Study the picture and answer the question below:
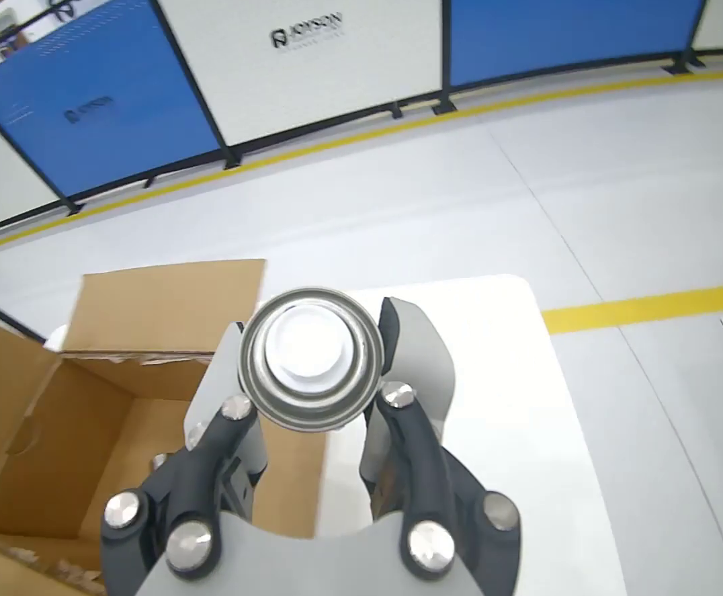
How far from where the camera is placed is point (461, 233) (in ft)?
4.66

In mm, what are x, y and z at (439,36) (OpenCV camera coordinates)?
(438, -1471, 1871)

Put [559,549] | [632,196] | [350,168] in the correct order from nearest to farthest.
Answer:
[559,549]
[632,196]
[350,168]

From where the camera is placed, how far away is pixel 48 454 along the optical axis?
0.36m

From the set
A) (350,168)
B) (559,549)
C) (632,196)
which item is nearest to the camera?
(559,549)

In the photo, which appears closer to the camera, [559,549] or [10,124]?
[559,549]

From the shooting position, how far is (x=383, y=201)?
1.63 metres

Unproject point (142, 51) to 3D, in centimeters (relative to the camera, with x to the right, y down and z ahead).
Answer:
(-123.1, -139.9, 167.7)

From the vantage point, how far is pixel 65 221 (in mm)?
2092

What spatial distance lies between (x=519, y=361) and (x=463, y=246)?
3.204 ft

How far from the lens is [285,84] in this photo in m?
1.97

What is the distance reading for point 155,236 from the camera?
176.1 centimetres

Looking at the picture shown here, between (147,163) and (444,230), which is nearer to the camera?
(444,230)

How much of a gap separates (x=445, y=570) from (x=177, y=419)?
53.2 cm

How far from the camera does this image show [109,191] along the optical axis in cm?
224.3

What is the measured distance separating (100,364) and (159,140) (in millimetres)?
2233

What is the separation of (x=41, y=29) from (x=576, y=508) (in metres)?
2.87

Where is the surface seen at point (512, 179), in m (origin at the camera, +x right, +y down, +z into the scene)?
(0.698, -0.544, 1.600)

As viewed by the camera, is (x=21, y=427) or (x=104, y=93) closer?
(x=21, y=427)

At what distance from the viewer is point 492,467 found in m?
0.38

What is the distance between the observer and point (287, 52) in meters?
1.84

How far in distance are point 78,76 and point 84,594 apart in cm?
257.0

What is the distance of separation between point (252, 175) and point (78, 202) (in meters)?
1.49
